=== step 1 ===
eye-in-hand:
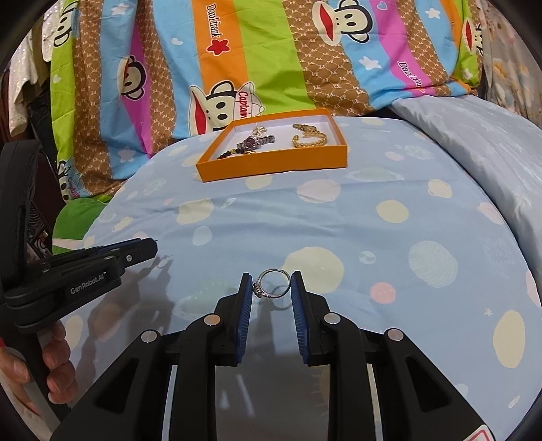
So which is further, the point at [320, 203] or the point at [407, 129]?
The point at [407, 129]
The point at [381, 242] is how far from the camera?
0.164 m
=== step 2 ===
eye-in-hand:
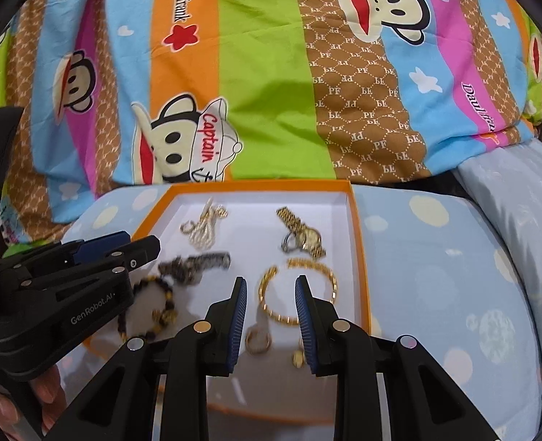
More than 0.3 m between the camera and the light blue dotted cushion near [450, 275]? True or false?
False
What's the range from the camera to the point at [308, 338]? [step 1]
0.071 m
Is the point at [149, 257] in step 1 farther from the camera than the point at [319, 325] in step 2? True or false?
True
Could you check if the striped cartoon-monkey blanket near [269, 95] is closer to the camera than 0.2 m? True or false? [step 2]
False
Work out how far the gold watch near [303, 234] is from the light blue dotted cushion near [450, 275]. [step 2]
0.142 m
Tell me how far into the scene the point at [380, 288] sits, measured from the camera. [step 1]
0.136 m
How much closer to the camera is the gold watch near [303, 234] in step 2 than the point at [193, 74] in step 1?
0.243 m
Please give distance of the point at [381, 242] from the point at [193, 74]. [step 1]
0.607 m
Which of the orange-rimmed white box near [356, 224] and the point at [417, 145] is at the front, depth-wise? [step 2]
The orange-rimmed white box near [356, 224]
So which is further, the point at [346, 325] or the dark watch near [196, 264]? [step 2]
The dark watch near [196, 264]
